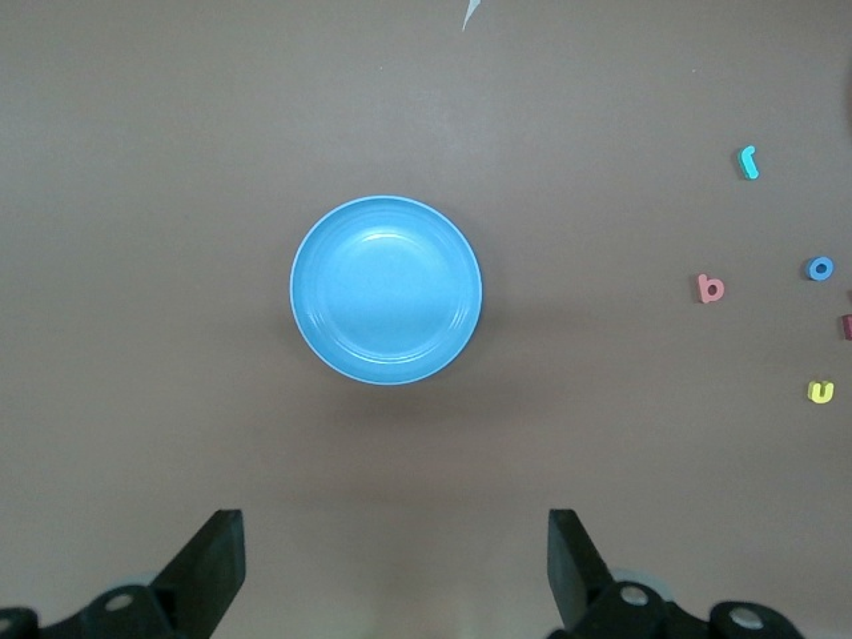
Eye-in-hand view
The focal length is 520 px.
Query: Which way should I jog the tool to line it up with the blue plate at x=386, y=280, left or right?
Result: Left, judging by the image.
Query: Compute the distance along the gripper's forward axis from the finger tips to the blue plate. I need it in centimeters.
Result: Approx. 39 centimeters.
